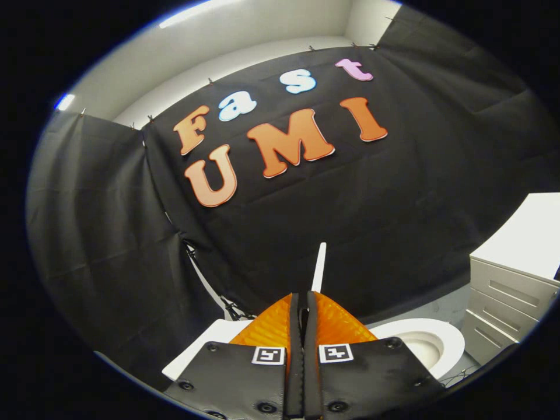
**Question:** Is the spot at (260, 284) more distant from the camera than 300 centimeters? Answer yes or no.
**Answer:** No

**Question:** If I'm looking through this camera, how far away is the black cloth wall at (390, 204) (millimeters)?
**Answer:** I'd say 857 millimeters.

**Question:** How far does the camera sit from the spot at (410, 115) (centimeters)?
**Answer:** The spot at (410, 115) sits about 77.3 centimeters away.

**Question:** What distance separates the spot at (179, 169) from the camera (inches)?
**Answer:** It's 44.0 inches away.

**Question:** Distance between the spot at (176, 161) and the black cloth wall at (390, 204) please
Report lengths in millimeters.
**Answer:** 1333 millimeters

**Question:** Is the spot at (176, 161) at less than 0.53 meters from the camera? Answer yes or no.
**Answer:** No

